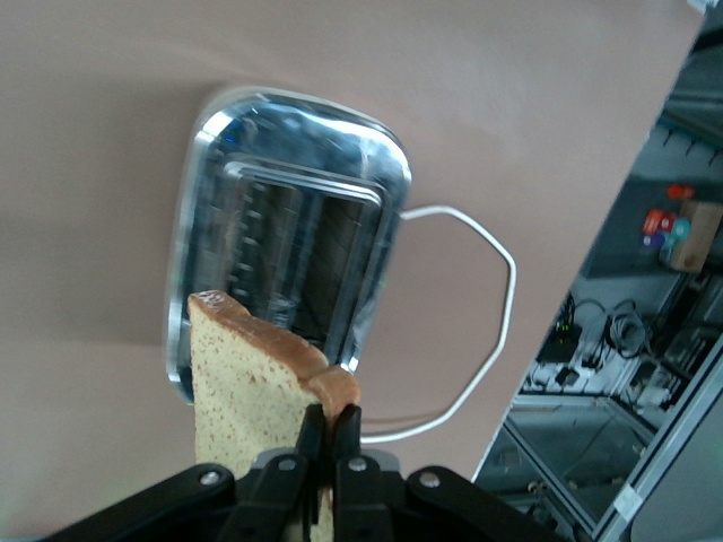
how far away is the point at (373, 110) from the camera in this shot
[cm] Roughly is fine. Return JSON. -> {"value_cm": 47}
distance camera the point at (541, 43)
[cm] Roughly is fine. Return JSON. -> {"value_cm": 50}
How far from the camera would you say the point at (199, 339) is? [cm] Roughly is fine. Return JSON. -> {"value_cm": 21}
